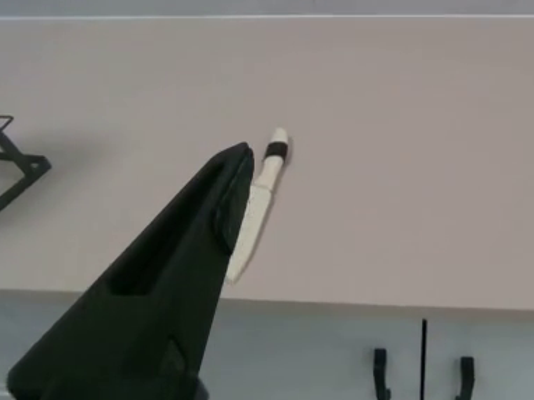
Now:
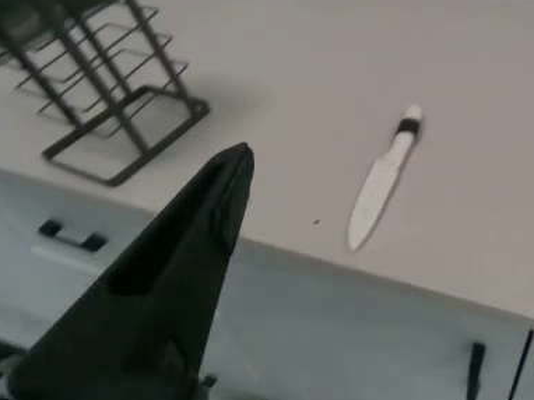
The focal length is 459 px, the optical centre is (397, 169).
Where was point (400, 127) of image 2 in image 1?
[268, 152]
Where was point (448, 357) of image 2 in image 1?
[353, 373]
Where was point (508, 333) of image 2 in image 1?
[407, 331]
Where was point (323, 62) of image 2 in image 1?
[177, 100]
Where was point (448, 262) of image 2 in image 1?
[333, 271]
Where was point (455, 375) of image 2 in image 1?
[360, 389]
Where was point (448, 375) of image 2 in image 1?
[358, 394]
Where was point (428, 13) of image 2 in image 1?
[282, 43]
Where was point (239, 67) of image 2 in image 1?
[80, 117]
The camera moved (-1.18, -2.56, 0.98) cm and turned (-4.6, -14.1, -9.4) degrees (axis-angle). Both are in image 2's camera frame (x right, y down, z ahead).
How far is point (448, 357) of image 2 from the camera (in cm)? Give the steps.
Same point in image 1: (353, 373)
Lens distortion: small
Without the rotation = (353, 373) rotated by (4.6, 14.1, 9.4) degrees = (437, 330)
Shift in y = 330 - 357 = -27 px
Pixels from centre = 330 - 169 = 161 px
Depth = (focal length × move down - pixels from centre × move ahead) / shift = (459 × (-2.56) - 161 × 0.98) / (-27) = (-1175.04 - 157.78) / (-27) = -1332.82 / (-27) = 49.4 cm
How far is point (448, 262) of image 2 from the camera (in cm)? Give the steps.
Same point in image 1: (333, 271)
Lens distortion: small
Without the rotation = (333, 271) rotated by (4.6, 14.1, 9.4) degrees = (434, 230)
Shift in y = 230 - 262 = -32 px
Pixels from centre = 230 - 169 = 61 px
Depth = (focal length × move down - pixels from centre × move ahead) / shift = (459 × (-2.56) - 61 × 0.98) / (-32) = (-1175.04 - 59.78) / (-32) = -1234.82 / (-32) = 38.6 cm
